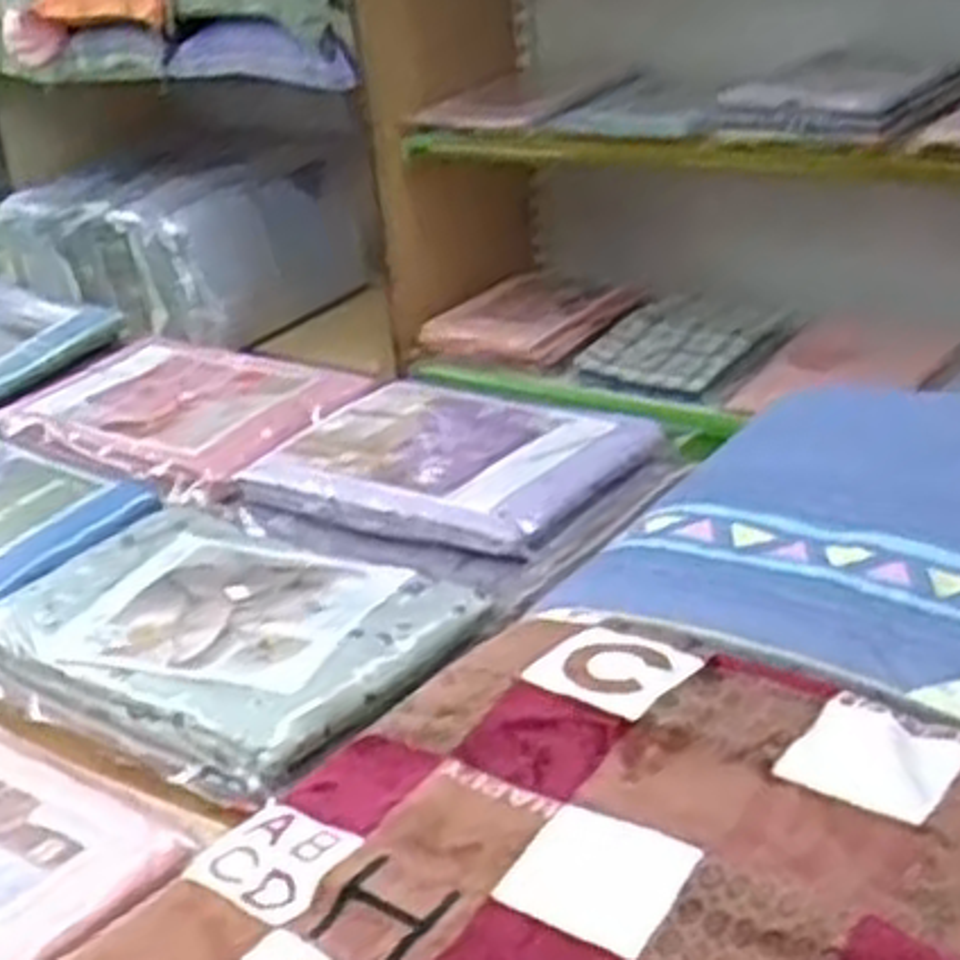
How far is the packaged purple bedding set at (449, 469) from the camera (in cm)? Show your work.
Edges: (235, 485), (662, 431)
Physical span ≈ 43.1 cm
Apparent span = √((662 - 235)² + (485 - 431)²) = 430 px
Focal length ≈ 1470 px
Depth = focal length · physical span / apparent span = 1470 · 43.1 / 430 = 147.3 cm
